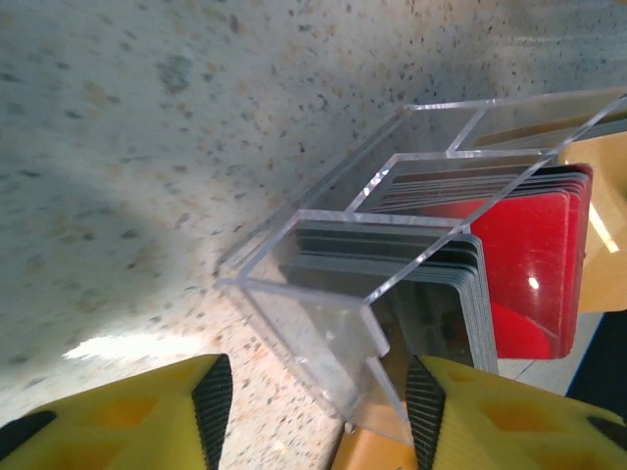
Q1. Estimate the distance from the camera to pixel column 94, row 113. Give it in centimetres. No need to be exact. Number only.
A1. 8

Q2. Say which is more distant from the camera: pixel column 279, row 259 or pixel column 1, row 203.
A2. pixel column 279, row 259

Q3. Tell me how far it is between pixel column 80, row 380 and pixel column 466, row 362. Give it in centimetres. No need to be exact. Number only.
A3. 10

Q4. Is pixel column 466, row 362 at less than 20 centimeters from the camera? True or false?
A4. True.

Q5. For this image, is the camera closer to pixel column 478, row 192 or not, when compared with pixel column 421, row 133? True or false?
A5. True.

Q6. Estimate the distance from the camera to pixel column 80, row 380. Give it in centimetres. No need to be exact. Number only.
A6. 10

